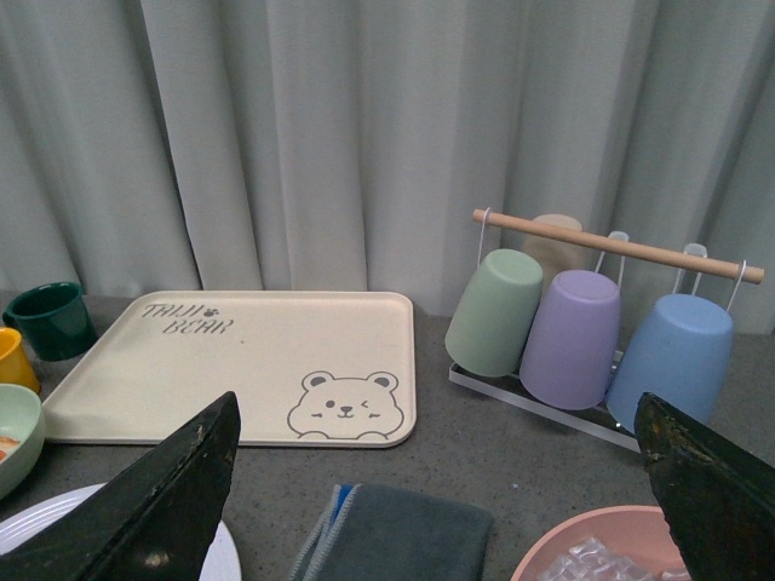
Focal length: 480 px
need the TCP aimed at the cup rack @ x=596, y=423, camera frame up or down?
Down in the wrist-cam view.
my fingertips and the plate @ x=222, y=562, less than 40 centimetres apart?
yes
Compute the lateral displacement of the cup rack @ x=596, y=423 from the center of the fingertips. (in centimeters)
From here, 18.8 centimetres to the right.
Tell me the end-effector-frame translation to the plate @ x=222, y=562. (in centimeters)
Go 12.1 centimetres to the left, 25.0 centimetres down and 11.5 centimetres forward.
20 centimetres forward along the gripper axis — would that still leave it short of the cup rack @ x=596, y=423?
yes
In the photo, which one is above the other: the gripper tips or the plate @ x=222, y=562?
The gripper tips appear above the plate @ x=222, y=562 in the photo.
